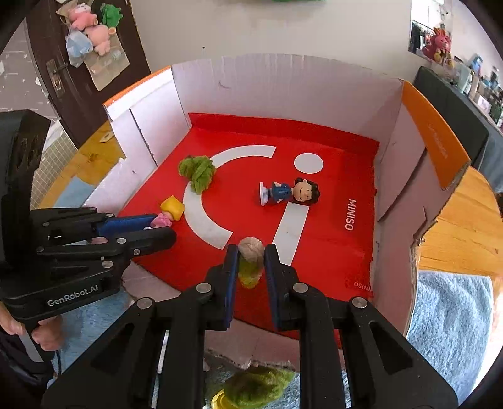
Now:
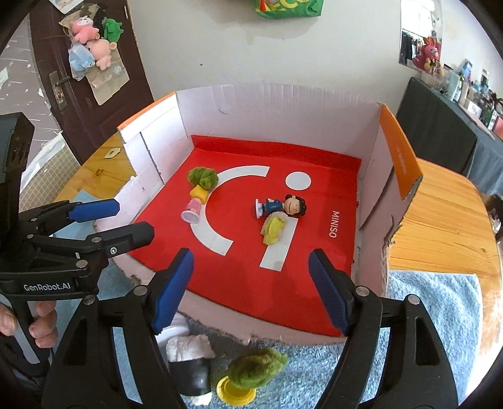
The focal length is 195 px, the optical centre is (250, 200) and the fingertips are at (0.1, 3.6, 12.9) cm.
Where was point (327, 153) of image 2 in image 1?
[341, 133]
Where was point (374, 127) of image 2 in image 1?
[395, 106]
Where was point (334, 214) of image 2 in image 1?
[350, 202]
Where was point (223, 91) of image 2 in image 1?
[223, 63]
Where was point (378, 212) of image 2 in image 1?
[403, 202]
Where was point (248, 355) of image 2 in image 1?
[248, 373]
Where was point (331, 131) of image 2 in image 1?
[345, 108]
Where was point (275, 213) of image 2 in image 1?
[283, 199]
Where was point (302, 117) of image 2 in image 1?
[313, 91]
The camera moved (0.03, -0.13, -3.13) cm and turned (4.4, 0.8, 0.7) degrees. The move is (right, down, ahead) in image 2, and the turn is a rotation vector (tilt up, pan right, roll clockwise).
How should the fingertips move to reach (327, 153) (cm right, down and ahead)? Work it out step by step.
In image 1: (341, 133)
Lens distortion: too large to triangulate
Depth by eye ≈ 22.8 cm
Right of the camera ≈ 9.9 cm
Down from the camera ≈ -6.0 cm
Offset = (right, down, depth) − fingertips = (9.9, -6.0, 22.8) − (0.1, 3.6, 12.9) = (9.8, -9.6, 9.9) cm
If I closed now, would that point be between the fingertips? no
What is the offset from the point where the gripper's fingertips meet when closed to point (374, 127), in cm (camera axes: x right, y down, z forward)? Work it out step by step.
In image 1: (395, 106)
Lens distortion: too large to triangulate
Depth by eye ≈ 17.3 cm
Right of the camera ≈ 13.9 cm
Down from the camera ≈ -8.1 cm
Offset = (right, down, depth) − fingertips = (13.9, -8.1, 17.3) − (0.1, 3.6, 12.9) = (13.8, -11.7, 4.4) cm
If I closed now, would that point be between the fingertips? no
